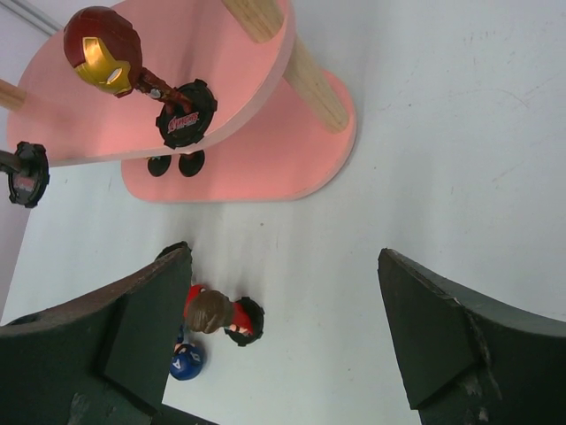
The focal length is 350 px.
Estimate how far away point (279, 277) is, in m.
0.42
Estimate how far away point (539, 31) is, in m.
0.35
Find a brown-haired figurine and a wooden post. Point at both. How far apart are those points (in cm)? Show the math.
Brown-haired figurine: pixel (210, 312), depth: about 35.5 cm
Wooden post: pixel (12, 96), depth: about 41.2 cm
Offset in the image plane: about 35.0 cm
Depth offset = 41.2 - 35.5 = 5.7 cm
Straight-line distance = sqrt(offset in the image plane^2 + depth offset^2) = sqrt(35.0^2 + 5.7^2) = 35.5 cm
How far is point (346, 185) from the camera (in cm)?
41.1
